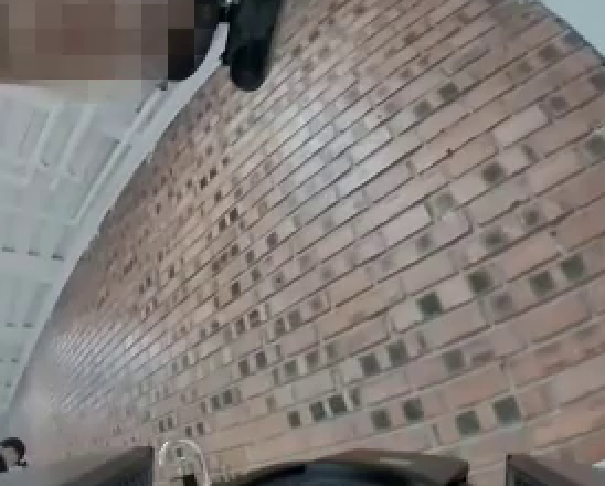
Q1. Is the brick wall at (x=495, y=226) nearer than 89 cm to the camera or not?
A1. yep

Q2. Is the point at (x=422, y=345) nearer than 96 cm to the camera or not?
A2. yep

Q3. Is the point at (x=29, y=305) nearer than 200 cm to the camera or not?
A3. nope

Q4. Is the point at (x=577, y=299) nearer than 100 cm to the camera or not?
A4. yep

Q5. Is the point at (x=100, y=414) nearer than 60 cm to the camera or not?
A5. nope

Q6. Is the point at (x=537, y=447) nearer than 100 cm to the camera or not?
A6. yep

